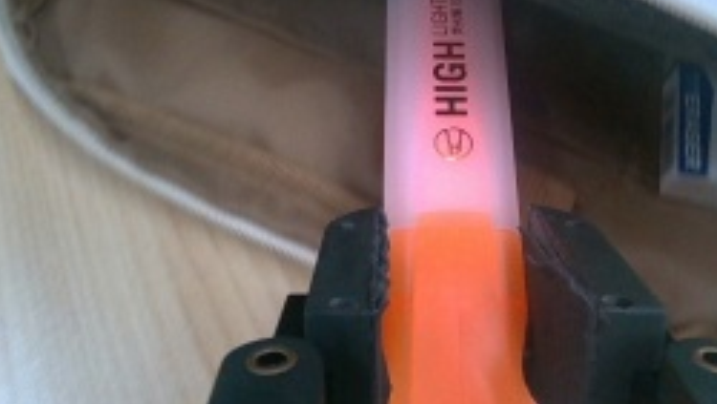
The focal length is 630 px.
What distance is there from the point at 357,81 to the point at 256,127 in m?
0.03

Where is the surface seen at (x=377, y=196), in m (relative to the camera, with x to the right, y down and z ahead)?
(0.005, -0.001, 0.150)

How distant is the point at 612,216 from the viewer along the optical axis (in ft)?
0.47

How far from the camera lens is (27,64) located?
0.17 m

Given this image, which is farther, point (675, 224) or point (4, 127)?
point (4, 127)

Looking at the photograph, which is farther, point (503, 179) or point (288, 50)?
point (288, 50)

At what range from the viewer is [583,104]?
15.6 centimetres

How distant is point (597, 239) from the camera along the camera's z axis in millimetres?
83

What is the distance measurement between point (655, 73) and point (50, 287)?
15.7 cm

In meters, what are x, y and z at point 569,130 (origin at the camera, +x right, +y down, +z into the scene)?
(0.053, -0.018, 0.153)

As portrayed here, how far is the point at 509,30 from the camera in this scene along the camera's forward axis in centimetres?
16.7

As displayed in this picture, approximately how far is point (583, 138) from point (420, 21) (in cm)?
6.0

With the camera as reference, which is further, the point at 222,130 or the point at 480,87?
the point at 222,130

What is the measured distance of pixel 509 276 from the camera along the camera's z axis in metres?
0.08

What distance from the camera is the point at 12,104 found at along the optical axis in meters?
0.17

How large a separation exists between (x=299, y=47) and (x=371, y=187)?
0.147 ft

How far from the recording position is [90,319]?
144 mm

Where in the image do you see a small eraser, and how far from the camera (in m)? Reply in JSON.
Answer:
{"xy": [709, 136], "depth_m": 0.139}
